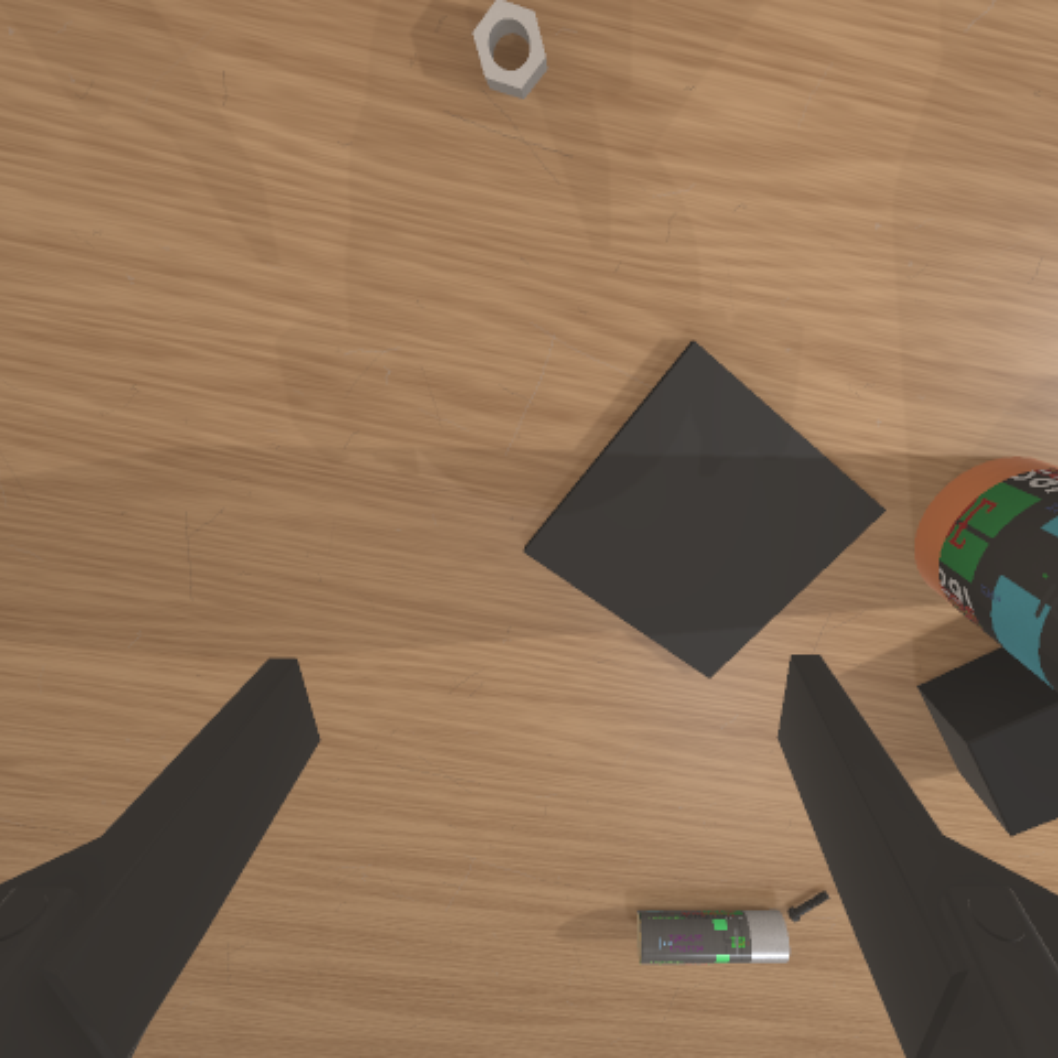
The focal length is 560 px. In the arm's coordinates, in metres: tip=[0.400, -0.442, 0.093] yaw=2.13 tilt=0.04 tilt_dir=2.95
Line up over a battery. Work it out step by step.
Battery: pixel (713, 937)
Going straight down, the gripper lands at: (560, 510)
Offset right in the image ≈ 0.064 m
Offset up in the image ≈ -0.211 m
Image right, in the arm's axes = (cos(yaw), sin(yaw)) = (cos(2.13), sin(2.13)) = (-0.531, 0.848)
Image up, in the arm's axes = (-sin(yaw), cos(yaw)) = (-0.848, -0.531)
Move = offset right · image right + offset up · image up = 0.064 · (-0.531, 0.848) + (-0.211) · (-0.848, -0.531) = (0.145, 0.166) m
New position = tip + move = (0.400, -0.442) + (0.145, 0.166) = (0.545, -0.276) m
Length of the move = √(0.145² + 0.166²) = 0.220 m
Lined up already (within 0.02 m)? 0.220 ≥ 0.02, so no
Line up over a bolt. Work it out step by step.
Bolt: pixel (807, 907)
Going straight down, the gripper lands at: (560, 510)
Offset right in the image ≈ 0.113 m
Offset up in the image ≈ -0.210 m
Image right, in the arm's axes = (cos(yaw), sin(yaw)) = (cos(2.13), sin(2.13)) = (-0.531, 0.848)
Image up, in the arm's axes = (-sin(yaw), cos(yaw)) = (-0.848, -0.531)
Move = offset right · image right + offset up · image up = 0.113 · (-0.531, 0.848) + (-0.210) · (-0.848, -0.531) = (0.118, 0.207) m
New position = tip + move = (0.400, -0.442) + (0.118, 0.207) = (0.518, -0.235) m
Length of the move = √(0.118² + 0.207²) = 0.238 m
Lined up already (within 0.02 m)? 0.238 ≥ 0.02, so no
